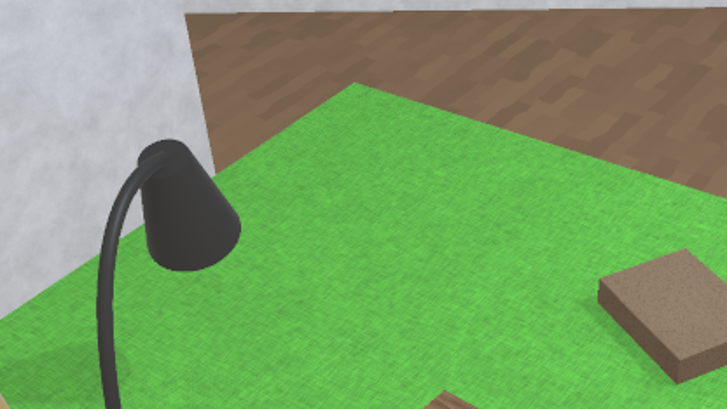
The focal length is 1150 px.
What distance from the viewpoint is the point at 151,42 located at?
2.365 meters

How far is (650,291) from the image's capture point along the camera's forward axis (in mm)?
1031

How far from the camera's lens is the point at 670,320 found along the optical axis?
0.995 meters

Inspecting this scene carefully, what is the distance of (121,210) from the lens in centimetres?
79.9

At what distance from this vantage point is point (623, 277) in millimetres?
1051

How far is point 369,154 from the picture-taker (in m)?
1.321

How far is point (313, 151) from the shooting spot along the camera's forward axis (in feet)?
4.389
